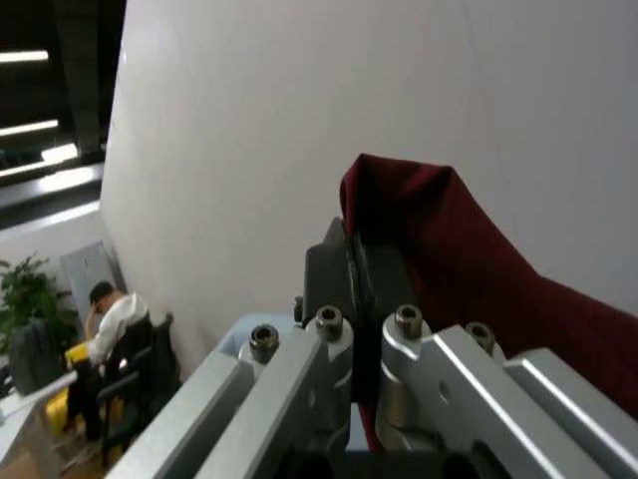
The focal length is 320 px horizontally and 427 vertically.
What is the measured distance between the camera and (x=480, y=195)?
0.521m

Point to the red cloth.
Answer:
[439,248]
